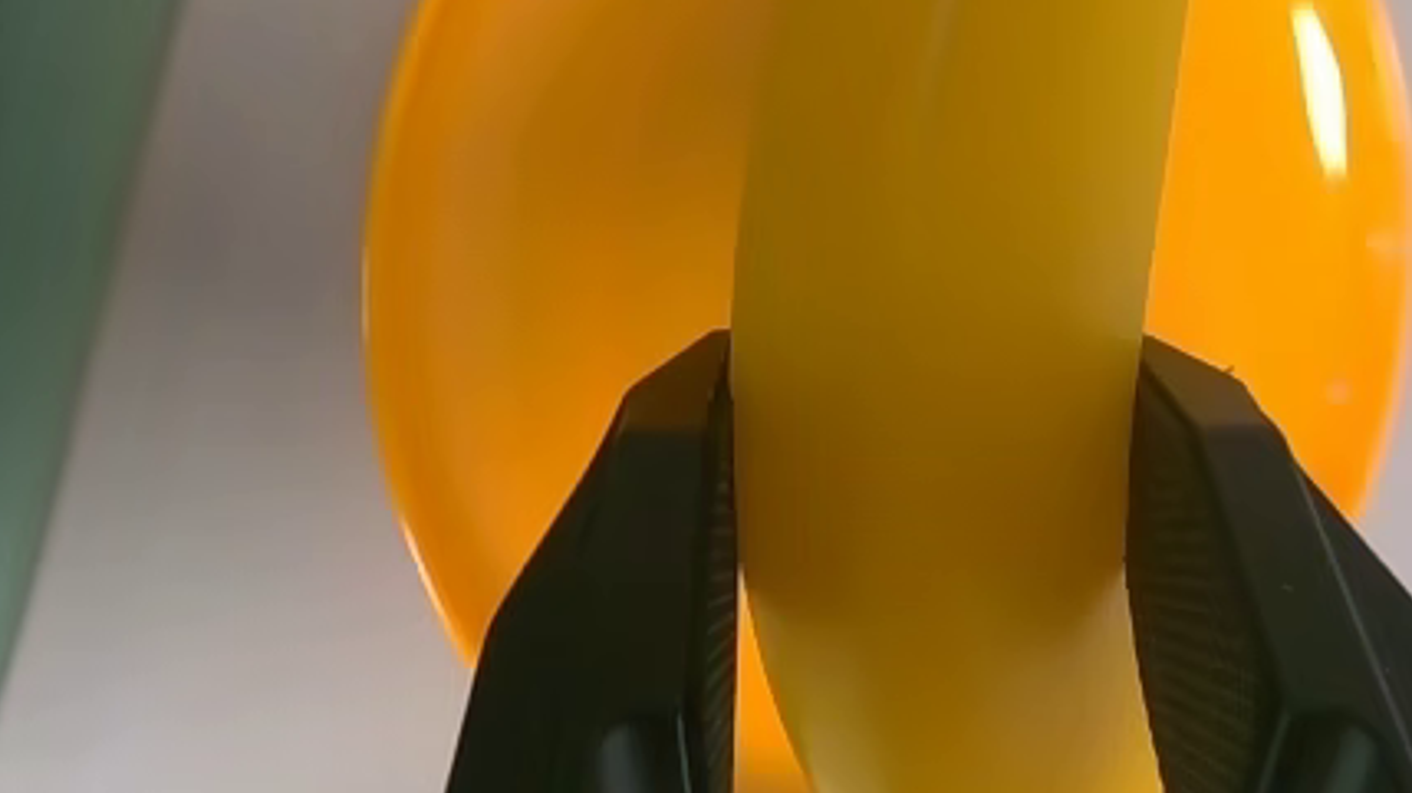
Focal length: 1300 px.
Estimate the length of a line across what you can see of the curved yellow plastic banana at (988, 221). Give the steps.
True span ≈ 3.6 cm
Edge pixels: (743, 217), (1155, 225)
Span in pixels = sqrt((1155 - 743)^2 + (225 - 217)^2) = 412 px
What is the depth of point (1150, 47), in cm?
10.7
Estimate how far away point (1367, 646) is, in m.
0.084
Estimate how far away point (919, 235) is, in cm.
10.5
